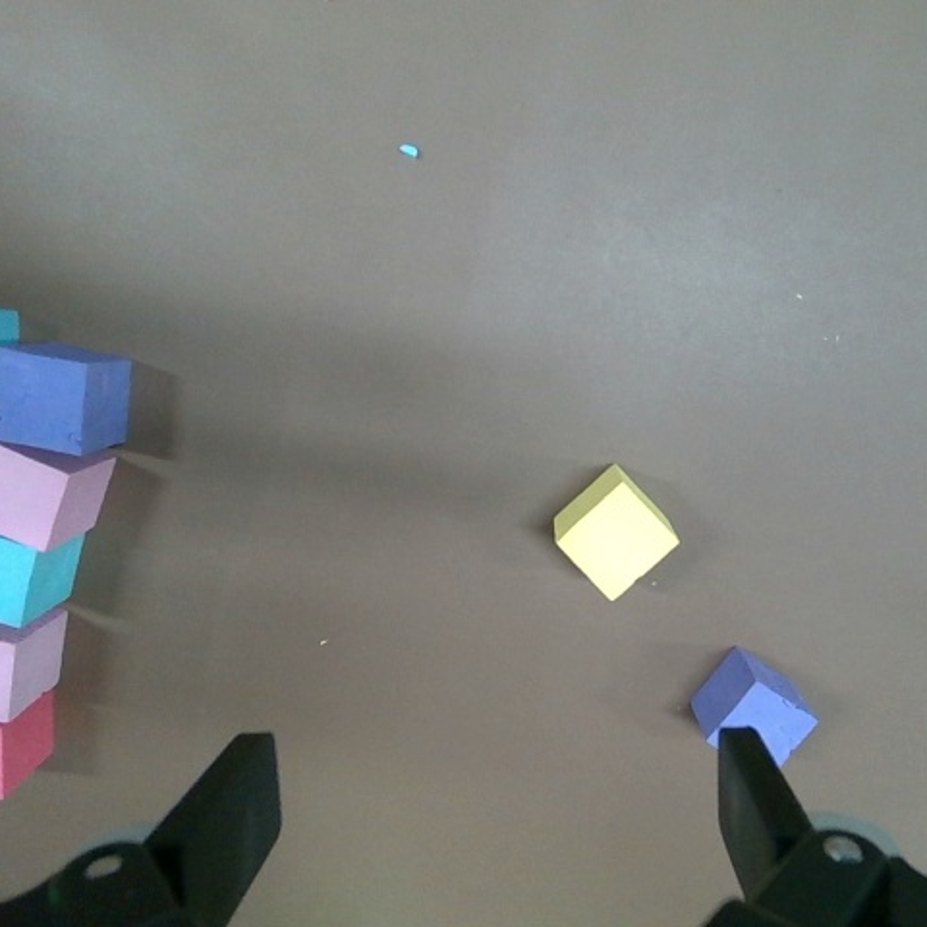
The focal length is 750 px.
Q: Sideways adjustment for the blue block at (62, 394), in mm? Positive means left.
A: +300
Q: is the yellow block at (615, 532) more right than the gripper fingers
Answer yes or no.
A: yes
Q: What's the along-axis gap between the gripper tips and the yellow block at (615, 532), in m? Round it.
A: 0.34
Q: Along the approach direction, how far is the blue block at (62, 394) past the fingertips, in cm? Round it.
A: 33
